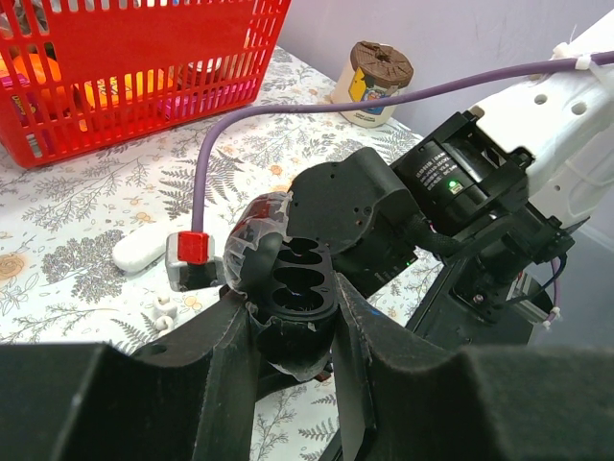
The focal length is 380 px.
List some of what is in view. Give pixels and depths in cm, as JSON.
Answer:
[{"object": "open black charging case", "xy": [293, 283], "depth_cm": 11.7}, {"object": "floral tablecloth", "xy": [86, 287], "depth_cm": 38.1}]

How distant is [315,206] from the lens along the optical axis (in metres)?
0.21

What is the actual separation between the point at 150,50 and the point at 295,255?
424 millimetres

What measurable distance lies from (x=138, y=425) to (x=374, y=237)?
190 millimetres

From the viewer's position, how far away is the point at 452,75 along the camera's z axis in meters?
0.71

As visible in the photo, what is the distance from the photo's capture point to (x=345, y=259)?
209 mm

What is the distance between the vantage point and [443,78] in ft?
2.38

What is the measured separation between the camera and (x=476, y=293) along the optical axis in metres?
0.51

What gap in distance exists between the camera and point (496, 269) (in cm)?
52.4

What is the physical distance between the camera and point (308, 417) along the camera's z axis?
35.5 cm

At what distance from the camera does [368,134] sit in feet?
2.34

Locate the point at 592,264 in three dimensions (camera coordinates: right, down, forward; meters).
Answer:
(0.502, 0.052, 0.637)

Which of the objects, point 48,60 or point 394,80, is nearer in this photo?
point 48,60

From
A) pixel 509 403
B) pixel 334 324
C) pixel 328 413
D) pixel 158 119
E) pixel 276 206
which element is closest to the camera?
pixel 509 403

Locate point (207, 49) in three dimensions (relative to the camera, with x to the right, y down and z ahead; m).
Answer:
(-0.123, -0.247, 0.500)

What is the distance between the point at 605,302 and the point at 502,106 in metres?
0.52

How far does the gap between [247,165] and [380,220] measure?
0.39 metres

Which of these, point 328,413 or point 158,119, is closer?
point 328,413
